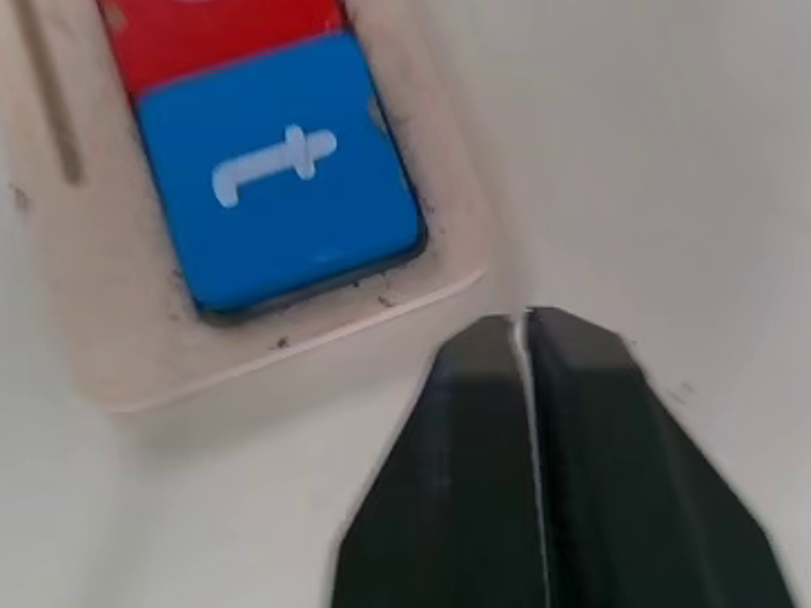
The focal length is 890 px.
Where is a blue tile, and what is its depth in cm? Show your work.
Position in the image: (281, 181)
Endpoints: (165, 210), (391, 139)
Size in pixels = √((391 − 165)² + (210 − 139)²) = 237 px
Actual size ≈ 3.2 cm
Depth = focal length × actual size ÷ size in pixels = 890 × 3.2 ÷ 237 = 12.0 cm
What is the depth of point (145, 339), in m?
0.121
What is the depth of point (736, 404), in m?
0.123
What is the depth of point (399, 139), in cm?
12.6
